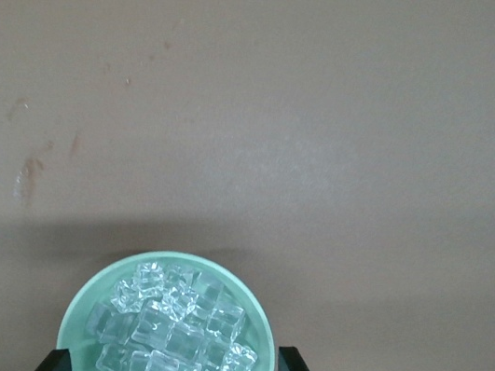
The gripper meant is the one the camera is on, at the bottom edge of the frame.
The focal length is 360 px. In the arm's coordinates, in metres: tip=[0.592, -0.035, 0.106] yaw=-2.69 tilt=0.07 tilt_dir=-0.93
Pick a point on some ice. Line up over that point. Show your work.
Ice: at (171, 343)
Spot straight below the gripper: (183, 306)
Offset right in the picture ≈ -0.010 m
Offset up in the picture ≈ -0.027 m
Picture right, in the arm's axes = (cos(yaw), sin(yaw)) = (cos(-2.69), sin(-2.69)) = (-0.900, -0.436)
Picture up, in the arm's axes = (-sin(yaw), cos(yaw)) = (0.436, -0.900)
Move = offset right * picture right + offset up * picture up = -0.010 * (-0.900, -0.436) + (-0.027) * (0.436, -0.900) = (-0.003, 0.029) m
New position = tip + move = (0.592, -0.035) + (-0.003, 0.029) = (0.589, -0.006) m
Distance to move = sqrt((-0.003)^2 + 0.029^2) = 0.029 m
Lined up before the move (within 0.02 m)? 0.029 >= 0.02, so no
